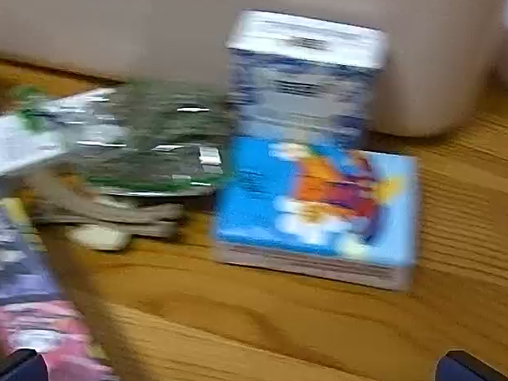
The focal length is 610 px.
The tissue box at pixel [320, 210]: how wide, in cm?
6.8
